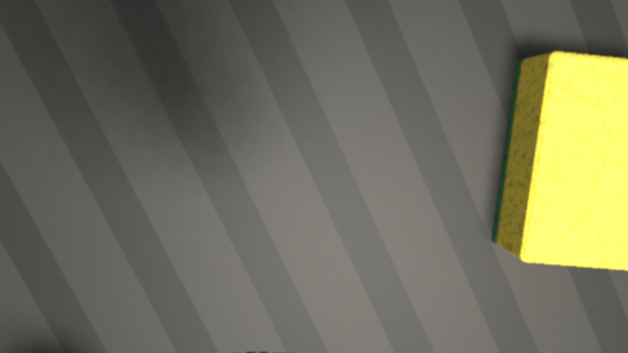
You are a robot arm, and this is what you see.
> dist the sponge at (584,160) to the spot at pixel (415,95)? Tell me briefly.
Close to 93 millimetres.
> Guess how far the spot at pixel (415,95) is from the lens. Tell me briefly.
Roughly 260 millimetres from the viewpoint.
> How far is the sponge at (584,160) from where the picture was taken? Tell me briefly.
About 234 millimetres from the camera.
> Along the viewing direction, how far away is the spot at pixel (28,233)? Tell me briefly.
It's about 254 millimetres away.
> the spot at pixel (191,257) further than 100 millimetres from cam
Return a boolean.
True
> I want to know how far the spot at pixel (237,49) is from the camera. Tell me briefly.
Looks like 249 millimetres.
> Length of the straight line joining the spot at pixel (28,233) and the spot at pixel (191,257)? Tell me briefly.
Around 93 millimetres, point to point.
